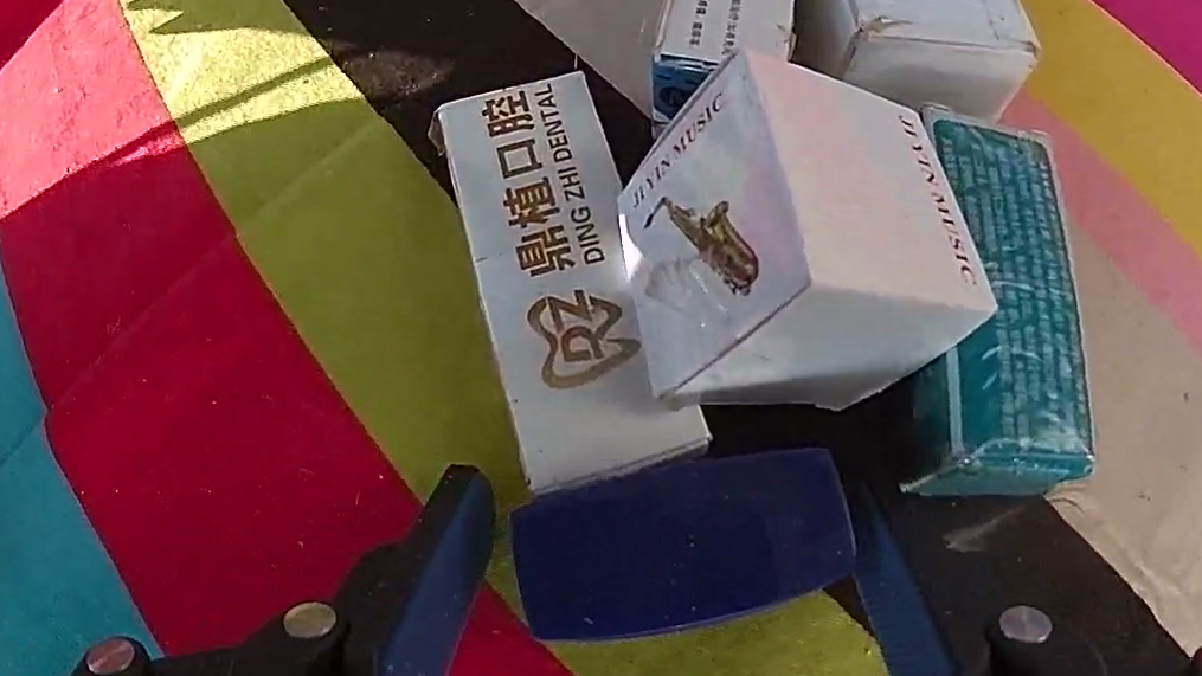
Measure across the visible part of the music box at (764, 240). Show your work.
True size ≈ 5.5 cm
Edge pixels: (631, 299), (941, 164)
Size in pixels = √((941 - 631)² + (299 - 164)²) = 338 px
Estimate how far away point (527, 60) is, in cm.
16.3
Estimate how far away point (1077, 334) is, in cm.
11.5
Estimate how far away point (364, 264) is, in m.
0.140
